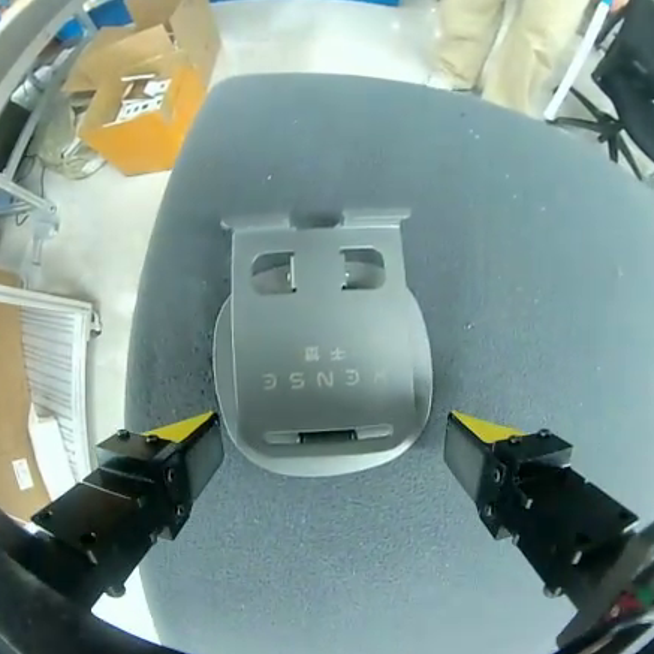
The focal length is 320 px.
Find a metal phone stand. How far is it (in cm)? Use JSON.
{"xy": [319, 346], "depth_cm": 10.1}
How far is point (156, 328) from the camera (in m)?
0.121
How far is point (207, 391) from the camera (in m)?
0.118
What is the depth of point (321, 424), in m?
0.098
